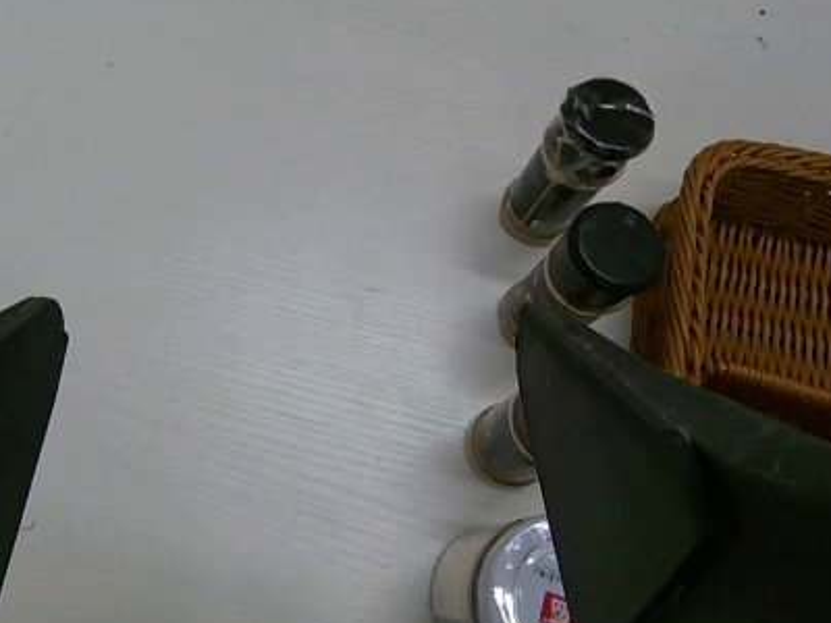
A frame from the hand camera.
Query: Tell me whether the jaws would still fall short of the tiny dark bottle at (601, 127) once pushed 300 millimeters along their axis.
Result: No
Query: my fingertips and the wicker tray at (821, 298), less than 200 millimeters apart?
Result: No
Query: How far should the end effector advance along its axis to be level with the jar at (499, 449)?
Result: 71 millimeters
